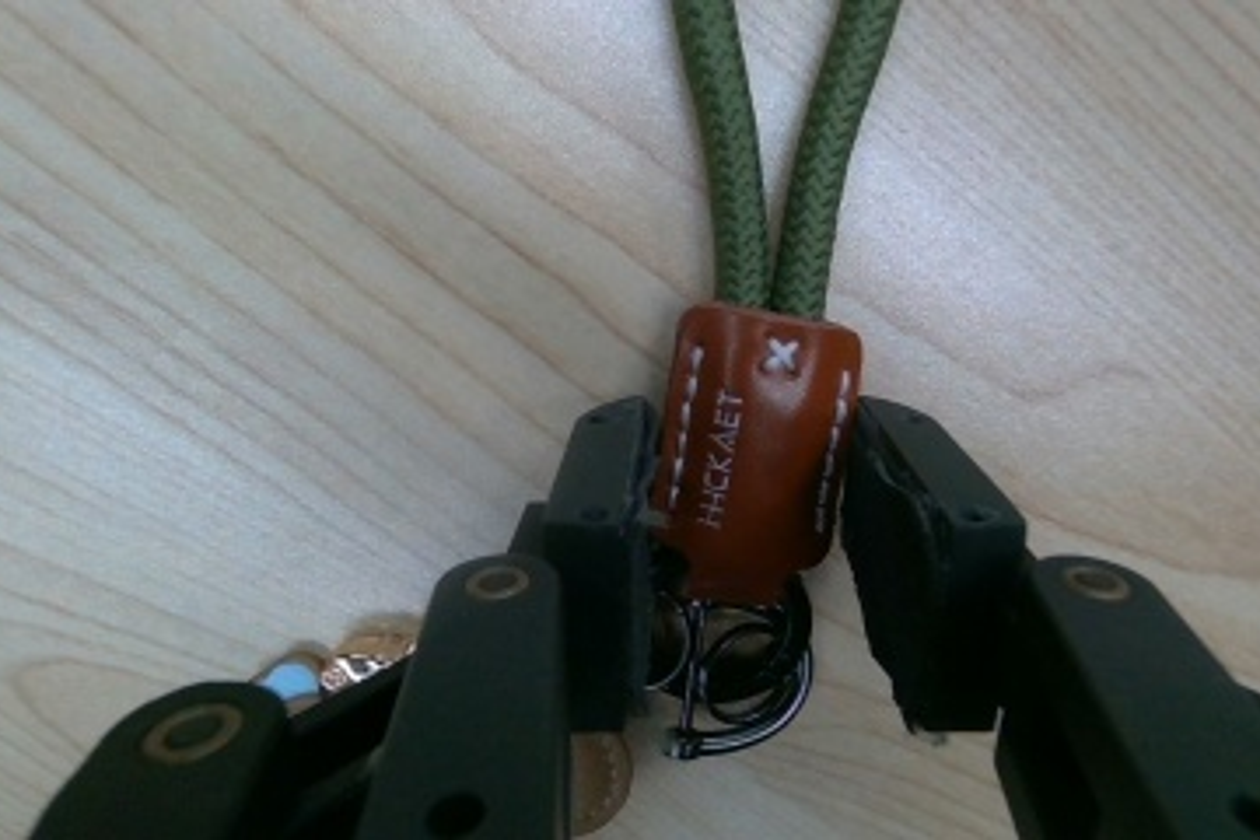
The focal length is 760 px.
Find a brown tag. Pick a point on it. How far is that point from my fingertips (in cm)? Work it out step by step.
Where the fingertips would meet: at (748, 463), depth ~ 11.2 cm
Brown tag: at (764, 376), depth ~ 8.0 cm
Forward = object depth - fingertip depth = 8.0 - 11.2 = -3.2 cm
Right of the fingertips ~ -0.1 cm
Down from the fingertips ~ -1.1 cm
Total distance = sqrt(forward**2 + right**2 + down**2) = sqrt((-3.2)**2 + (-0.1)**2 + (-1.1)**2) = 3.4 cm
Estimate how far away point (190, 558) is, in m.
0.107
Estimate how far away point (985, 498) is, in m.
0.072
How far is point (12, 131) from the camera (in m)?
0.094
